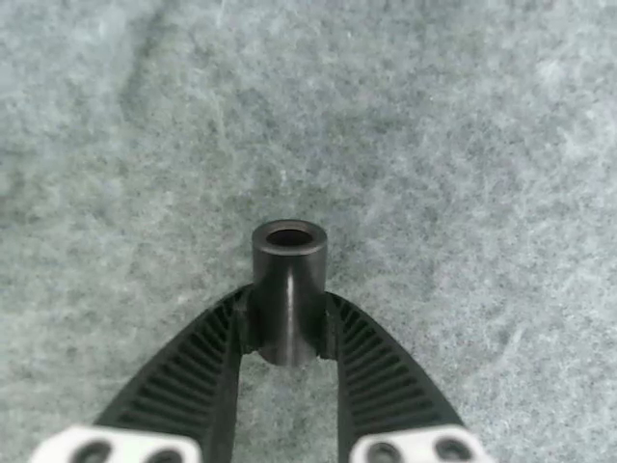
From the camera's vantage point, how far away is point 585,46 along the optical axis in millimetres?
133

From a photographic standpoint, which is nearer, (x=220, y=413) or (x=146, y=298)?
(x=220, y=413)

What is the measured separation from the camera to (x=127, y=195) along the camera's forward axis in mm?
127

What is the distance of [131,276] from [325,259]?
59 mm

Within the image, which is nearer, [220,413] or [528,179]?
[220,413]

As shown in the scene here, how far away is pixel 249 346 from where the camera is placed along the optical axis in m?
0.12

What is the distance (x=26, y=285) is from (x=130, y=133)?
5.4 centimetres

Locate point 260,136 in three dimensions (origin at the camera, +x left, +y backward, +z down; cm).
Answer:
(1.7, -12.9, -2.8)

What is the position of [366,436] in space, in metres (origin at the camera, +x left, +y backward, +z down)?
(-0.009, -0.079, 0.037)

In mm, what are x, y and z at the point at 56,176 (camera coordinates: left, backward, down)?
(75, -125, -16)

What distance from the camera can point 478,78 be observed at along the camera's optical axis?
0.431 ft

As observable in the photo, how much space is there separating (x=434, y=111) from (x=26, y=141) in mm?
119

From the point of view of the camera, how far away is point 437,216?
0.14m

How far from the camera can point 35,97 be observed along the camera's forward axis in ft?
0.40

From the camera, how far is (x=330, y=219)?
0.13 metres

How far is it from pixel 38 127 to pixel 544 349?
0.17 metres

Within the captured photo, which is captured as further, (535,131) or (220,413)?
(535,131)

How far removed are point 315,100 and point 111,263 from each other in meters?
0.08

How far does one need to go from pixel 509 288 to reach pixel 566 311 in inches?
0.82

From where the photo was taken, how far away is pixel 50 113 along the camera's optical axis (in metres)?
0.12

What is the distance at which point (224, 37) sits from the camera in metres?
0.12
